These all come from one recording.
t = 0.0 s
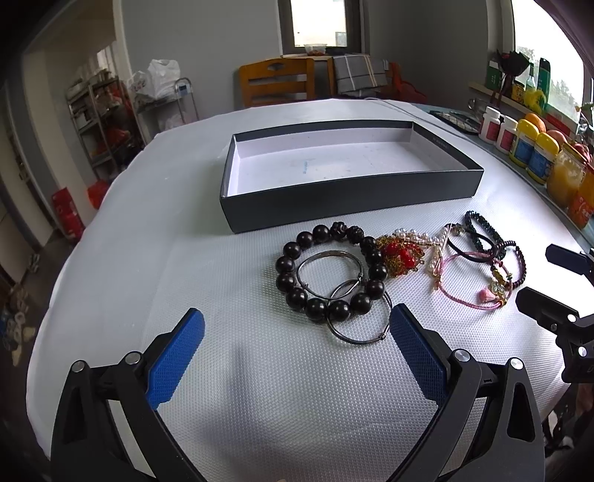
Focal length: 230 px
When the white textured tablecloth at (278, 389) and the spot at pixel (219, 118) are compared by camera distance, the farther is the spot at pixel (219, 118).
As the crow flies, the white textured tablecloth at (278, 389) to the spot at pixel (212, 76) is 1.424 metres.
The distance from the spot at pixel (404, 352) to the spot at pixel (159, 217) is 0.278 metres.
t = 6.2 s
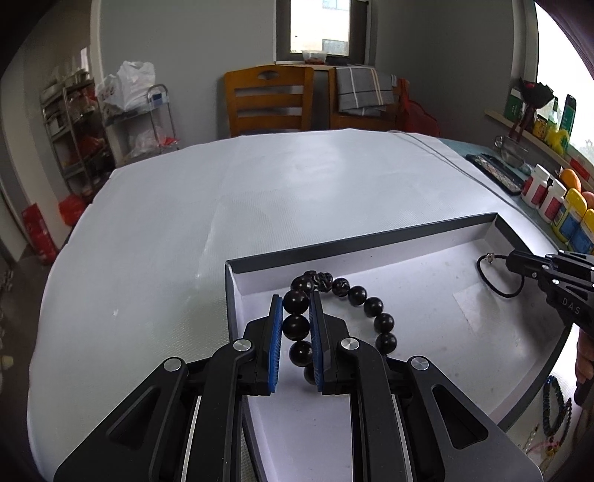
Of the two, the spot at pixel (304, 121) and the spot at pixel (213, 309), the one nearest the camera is the spot at pixel (213, 309).
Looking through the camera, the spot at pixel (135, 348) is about 0.133 metres away.
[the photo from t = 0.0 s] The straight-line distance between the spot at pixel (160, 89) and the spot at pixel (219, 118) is 0.667 metres.
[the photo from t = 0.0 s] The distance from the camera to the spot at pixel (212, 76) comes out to 0.968 metres.
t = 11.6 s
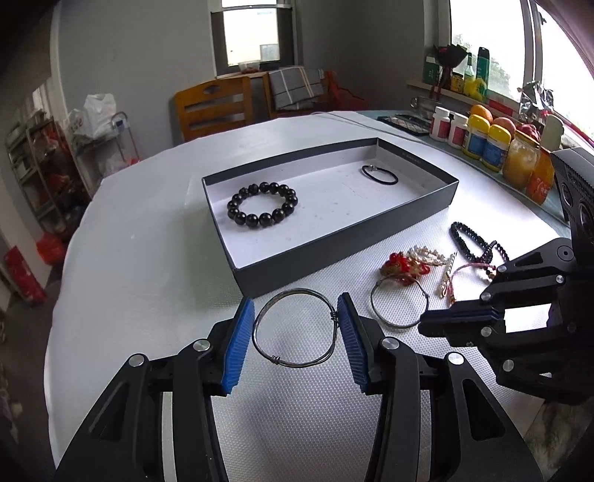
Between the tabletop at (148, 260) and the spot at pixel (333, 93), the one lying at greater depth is the spot at pixel (333, 93).
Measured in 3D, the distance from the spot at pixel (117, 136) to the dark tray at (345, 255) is 1.194 metres.
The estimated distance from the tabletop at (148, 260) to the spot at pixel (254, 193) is 0.159 metres.
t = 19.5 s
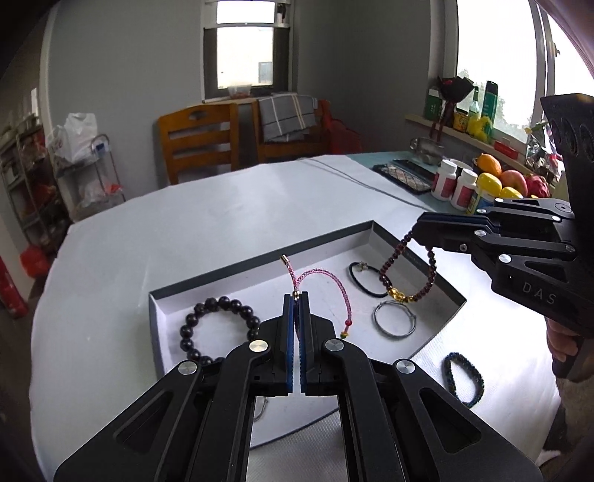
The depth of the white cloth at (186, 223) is 0.365 metres.
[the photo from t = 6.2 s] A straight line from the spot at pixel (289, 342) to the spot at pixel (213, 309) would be 0.065 metres long.
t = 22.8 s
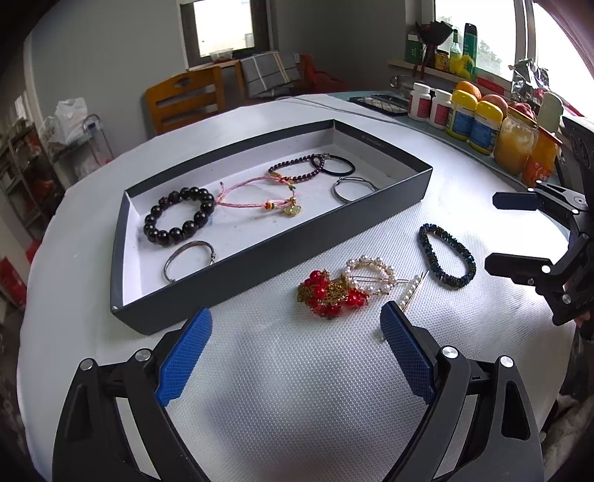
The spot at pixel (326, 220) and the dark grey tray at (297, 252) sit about 0.031 metres from each other.
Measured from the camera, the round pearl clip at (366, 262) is 0.169 metres away.
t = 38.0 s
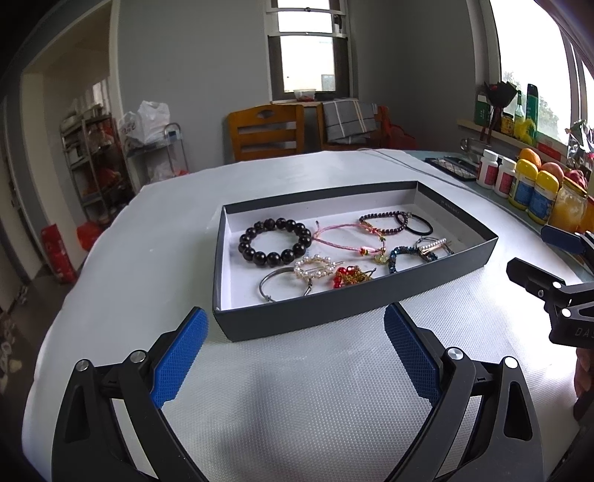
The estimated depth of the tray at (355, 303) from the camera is 0.170 metres.
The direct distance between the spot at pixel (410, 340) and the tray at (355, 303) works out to 0.093 metres.
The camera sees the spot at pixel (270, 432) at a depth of 0.108 metres.
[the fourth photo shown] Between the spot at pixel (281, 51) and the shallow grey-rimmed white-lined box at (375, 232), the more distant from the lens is the spot at pixel (281, 51).
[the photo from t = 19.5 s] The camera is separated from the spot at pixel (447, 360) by 0.177 metres.
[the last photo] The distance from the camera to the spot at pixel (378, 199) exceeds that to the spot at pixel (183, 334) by 0.239 metres.
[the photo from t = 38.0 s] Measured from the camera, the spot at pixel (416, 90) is 0.996 metres away.
